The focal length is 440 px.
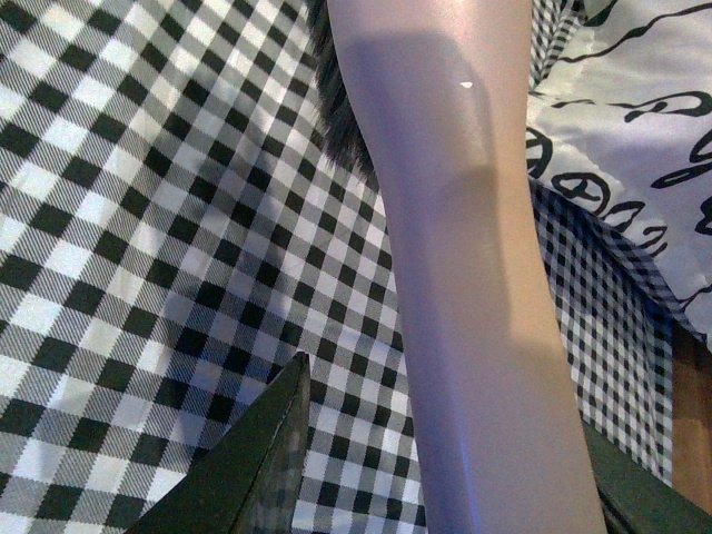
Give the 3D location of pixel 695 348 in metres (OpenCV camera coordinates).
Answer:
(0.382, 0.087, 0.493)

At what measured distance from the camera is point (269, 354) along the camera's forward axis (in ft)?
0.63

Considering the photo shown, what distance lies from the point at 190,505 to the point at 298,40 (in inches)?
9.10

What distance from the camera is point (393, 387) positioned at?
9.13 inches

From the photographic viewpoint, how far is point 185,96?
0.19 metres

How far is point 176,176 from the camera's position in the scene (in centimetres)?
17.9

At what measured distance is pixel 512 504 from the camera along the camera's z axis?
6.4cm

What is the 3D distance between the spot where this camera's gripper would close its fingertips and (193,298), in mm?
104

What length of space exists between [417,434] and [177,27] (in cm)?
19.8

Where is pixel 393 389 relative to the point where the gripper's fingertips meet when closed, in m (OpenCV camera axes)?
(0.012, 0.039, 0.131)

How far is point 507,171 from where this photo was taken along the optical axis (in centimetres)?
7.7

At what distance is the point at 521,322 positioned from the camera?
0.07 m

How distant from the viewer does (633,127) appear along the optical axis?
28.4 cm

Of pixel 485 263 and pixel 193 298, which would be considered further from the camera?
pixel 193 298

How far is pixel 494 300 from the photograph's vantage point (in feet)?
0.23

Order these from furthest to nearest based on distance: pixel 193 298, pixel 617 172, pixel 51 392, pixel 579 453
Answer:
pixel 617 172 → pixel 193 298 → pixel 51 392 → pixel 579 453

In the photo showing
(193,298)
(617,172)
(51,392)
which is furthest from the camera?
(617,172)

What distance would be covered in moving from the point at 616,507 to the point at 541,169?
25.2cm

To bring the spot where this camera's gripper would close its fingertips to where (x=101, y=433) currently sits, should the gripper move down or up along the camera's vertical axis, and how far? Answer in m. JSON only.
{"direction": "down", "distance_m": 0.032}

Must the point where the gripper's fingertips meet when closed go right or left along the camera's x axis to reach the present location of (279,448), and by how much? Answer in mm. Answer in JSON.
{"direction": "left", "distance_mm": 22}

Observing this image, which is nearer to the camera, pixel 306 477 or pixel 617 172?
pixel 306 477

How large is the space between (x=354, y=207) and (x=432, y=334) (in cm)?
17.3

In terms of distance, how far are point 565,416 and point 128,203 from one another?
6.27 inches

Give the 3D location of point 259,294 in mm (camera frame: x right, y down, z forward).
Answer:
(-42, 10, 194)

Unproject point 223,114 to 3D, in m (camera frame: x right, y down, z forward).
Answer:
(-0.060, -0.071, 0.197)

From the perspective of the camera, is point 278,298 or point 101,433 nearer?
point 101,433
